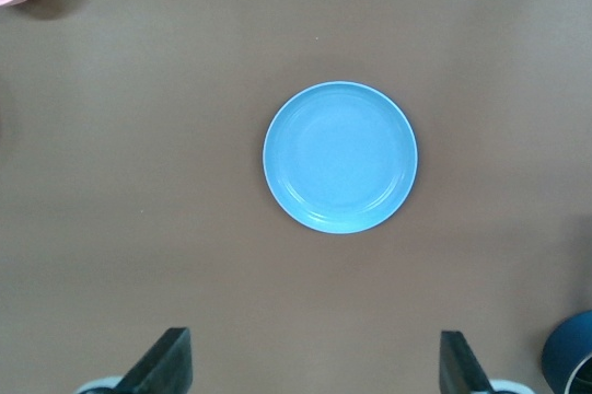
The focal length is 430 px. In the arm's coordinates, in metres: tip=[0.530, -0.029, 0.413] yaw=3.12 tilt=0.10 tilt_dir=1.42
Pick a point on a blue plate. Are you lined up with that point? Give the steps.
Blue plate: pixel (339, 159)
Going straight down, the gripper lands at: (339, 166)
Error right in the picture ≈ 0.001 m
Error up in the picture ≈ 0.010 m
Picture right, in the arm's axes = (cos(yaw), sin(yaw)) = (cos(3.12), sin(3.12)) = (-1.000, 0.022)
Picture up, in the arm's axes = (-sin(yaw), cos(yaw)) = (-0.022, -1.000)
Move = error right × picture right + error up × picture up = 0.001 × (-1.000, 0.022) + 0.010 × (-0.022, -1.000) = (-0.001, -0.010) m
Target = tip + move = (0.530, -0.029) + (-0.001, -0.010) = (0.529, -0.039) m
Distance to move = √((-0.001)² + (-0.010)²) = 0.010 m
Lined up (within 0.02 m)? 0.010 < 0.02, so yes
